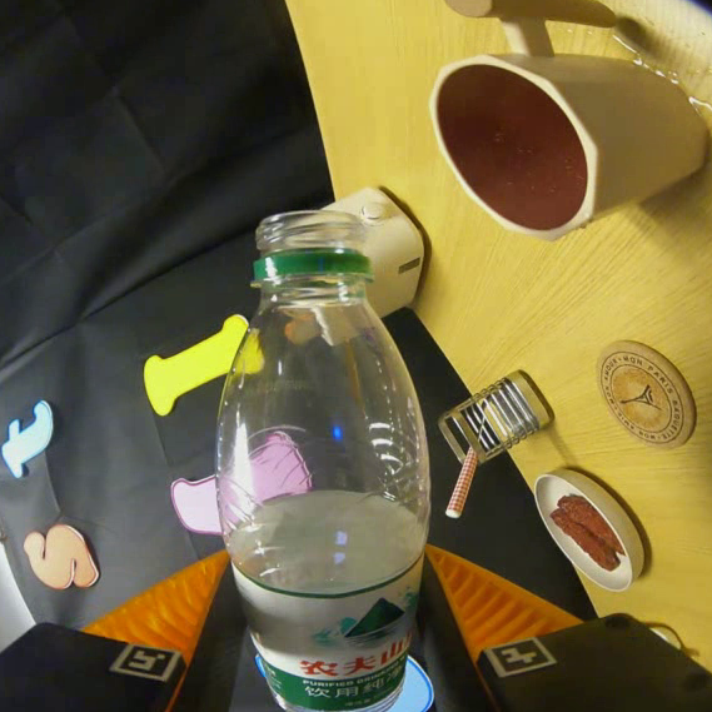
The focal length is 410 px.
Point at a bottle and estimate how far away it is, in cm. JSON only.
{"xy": [325, 467], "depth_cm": 9.8}
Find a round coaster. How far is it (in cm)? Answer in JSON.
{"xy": [647, 393], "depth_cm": 24.7}
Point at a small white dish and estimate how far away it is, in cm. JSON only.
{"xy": [589, 529], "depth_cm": 43.5}
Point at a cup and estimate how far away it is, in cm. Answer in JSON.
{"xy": [563, 142], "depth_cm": 13.2}
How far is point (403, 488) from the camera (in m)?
0.11
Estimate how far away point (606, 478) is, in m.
0.37
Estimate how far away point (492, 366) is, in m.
0.53
